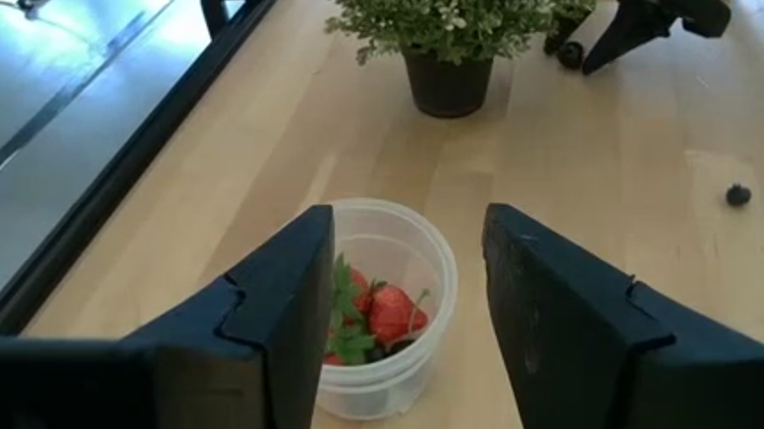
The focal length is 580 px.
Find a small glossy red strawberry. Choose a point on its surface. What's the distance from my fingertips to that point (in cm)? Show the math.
Where the fingertips would meet: at (413, 231), depth ≈ 11.0 cm
Small glossy red strawberry: at (399, 319), depth ≈ 33.3 cm
Ahead = object depth - fingertip depth = 33.3 - 11.0 = 22.3 cm
Right of the fingertips ≈ 1.3 cm
Down from the fingertips ≈ 9.0 cm
Total distance = √(ahead² + right² + down²) = √(22.3² + 1.3² + 9.0²) = 24.1 cm
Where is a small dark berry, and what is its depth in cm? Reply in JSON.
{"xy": [736, 194], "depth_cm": 40.6}
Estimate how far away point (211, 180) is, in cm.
47.4
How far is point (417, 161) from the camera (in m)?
0.470
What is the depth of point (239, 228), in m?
0.433
